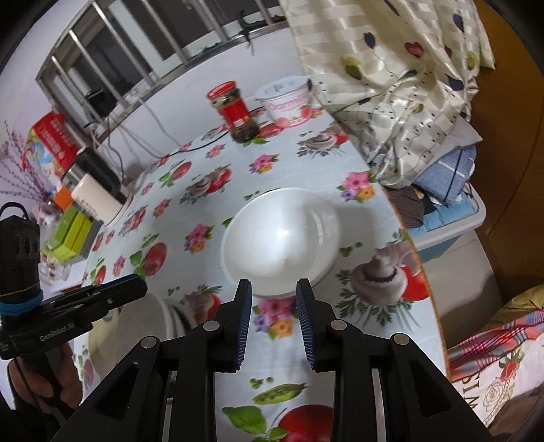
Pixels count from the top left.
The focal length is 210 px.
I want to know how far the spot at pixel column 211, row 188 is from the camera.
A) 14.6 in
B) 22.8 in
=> A
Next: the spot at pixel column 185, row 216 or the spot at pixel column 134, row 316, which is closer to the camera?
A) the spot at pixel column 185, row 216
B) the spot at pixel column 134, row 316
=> B
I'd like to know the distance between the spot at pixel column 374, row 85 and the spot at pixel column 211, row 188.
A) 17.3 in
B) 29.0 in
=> A
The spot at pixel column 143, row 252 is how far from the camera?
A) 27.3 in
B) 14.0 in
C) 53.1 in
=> B
